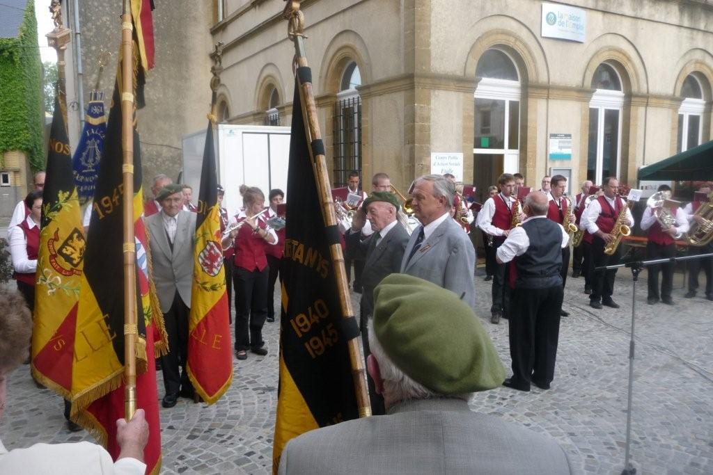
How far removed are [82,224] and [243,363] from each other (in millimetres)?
2468

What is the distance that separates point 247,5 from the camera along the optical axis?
692 inches

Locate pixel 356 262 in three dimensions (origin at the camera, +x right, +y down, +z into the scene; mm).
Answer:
(-6, 429, 9523)

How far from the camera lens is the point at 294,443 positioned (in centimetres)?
140

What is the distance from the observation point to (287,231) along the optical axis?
277 cm

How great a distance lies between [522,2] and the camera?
1216cm

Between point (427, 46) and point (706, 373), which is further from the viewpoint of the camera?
point (427, 46)

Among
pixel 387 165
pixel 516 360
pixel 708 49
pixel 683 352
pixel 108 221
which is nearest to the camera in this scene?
pixel 108 221

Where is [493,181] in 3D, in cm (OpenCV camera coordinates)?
(331, -137, 1348)

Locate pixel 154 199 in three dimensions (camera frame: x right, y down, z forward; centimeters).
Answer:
(-200, -37, 552)

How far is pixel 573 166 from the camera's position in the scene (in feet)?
44.0

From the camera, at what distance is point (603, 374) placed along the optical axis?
18.8 ft

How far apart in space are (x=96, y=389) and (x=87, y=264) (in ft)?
2.31

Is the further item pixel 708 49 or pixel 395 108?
pixel 708 49

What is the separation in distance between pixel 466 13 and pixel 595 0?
12.8 ft

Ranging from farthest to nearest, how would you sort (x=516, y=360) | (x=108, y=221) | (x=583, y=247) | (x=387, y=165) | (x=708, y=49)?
(x=708, y=49)
(x=387, y=165)
(x=583, y=247)
(x=516, y=360)
(x=108, y=221)

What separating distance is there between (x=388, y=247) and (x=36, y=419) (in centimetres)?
340

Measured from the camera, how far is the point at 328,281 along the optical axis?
2590 mm

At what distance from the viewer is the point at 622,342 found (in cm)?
684

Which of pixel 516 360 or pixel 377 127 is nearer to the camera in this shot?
pixel 516 360

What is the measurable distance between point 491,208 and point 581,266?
3.81m

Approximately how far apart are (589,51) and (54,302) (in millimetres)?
12883

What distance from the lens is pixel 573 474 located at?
1337 millimetres
